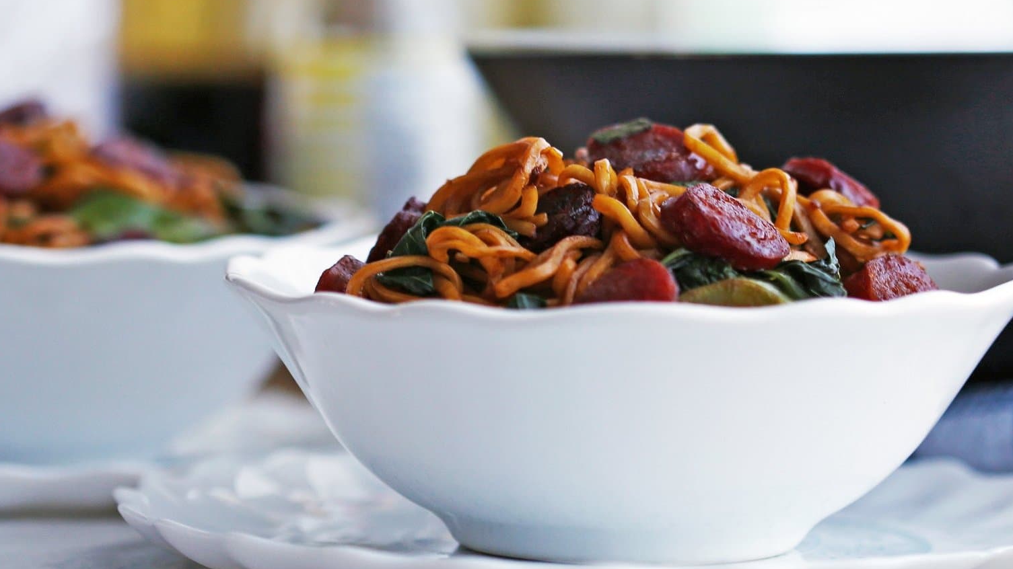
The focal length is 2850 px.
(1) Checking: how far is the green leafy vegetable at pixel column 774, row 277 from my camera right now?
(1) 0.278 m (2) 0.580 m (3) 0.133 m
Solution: (2) 0.580 m
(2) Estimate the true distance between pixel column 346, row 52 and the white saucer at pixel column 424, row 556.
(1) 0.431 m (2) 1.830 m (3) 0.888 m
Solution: (1) 0.431 m
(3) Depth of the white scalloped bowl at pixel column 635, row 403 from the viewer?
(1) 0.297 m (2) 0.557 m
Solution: (2) 0.557 m
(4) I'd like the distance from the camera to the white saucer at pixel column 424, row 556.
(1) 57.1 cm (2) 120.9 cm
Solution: (1) 57.1 cm
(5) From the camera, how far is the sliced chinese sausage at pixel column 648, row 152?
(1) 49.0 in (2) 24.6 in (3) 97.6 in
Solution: (2) 24.6 in
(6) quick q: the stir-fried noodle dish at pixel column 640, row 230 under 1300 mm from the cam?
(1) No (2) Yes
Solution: (2) Yes
